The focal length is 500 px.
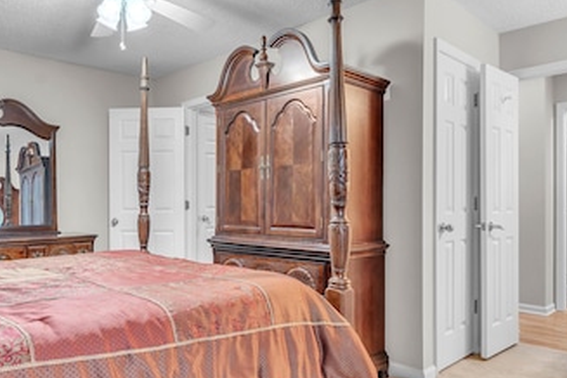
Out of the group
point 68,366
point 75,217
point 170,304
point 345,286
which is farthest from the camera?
point 75,217

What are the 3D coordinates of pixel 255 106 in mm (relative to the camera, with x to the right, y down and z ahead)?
(-217, -576, 3559)

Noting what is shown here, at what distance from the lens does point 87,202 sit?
15.6 ft

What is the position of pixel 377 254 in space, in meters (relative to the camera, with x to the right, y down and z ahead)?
(0.59, 0.43, 3.35)

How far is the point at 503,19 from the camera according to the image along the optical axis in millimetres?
4071

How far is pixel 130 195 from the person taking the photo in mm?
4787

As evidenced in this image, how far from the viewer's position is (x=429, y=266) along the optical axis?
330 centimetres

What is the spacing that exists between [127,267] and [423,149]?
2006mm

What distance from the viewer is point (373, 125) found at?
341cm

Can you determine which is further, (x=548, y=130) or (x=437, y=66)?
(x=548, y=130)

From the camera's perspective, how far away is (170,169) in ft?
15.8

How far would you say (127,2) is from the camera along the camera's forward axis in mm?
2676

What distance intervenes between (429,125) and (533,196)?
8.06ft

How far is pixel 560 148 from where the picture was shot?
17.3 feet

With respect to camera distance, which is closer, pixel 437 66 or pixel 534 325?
pixel 437 66

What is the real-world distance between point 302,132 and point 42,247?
244cm

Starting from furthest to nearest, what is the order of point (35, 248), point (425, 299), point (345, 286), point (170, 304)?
point (35, 248) > point (425, 299) > point (345, 286) > point (170, 304)

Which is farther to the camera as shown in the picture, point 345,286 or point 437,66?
point 437,66

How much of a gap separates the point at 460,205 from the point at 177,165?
8.40 ft

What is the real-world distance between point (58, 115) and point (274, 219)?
2.60 m

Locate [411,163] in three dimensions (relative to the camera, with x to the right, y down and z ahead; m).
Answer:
(0.79, -0.15, 3.35)

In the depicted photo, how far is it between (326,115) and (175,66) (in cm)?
249

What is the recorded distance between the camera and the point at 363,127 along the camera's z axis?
3306 mm
